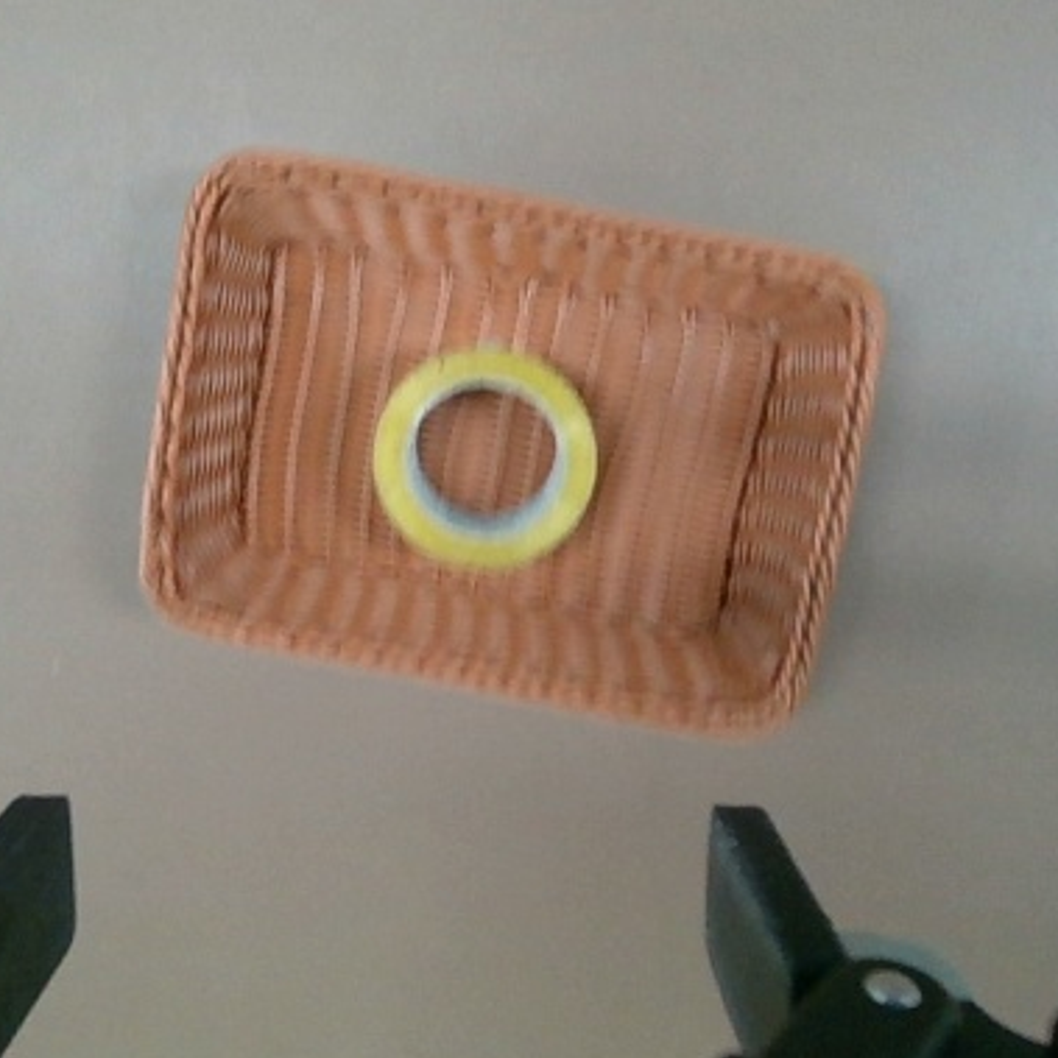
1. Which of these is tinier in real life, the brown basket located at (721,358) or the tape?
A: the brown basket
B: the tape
B
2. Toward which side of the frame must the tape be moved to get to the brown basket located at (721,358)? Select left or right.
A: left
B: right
B
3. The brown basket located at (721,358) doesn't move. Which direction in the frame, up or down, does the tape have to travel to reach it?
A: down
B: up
B
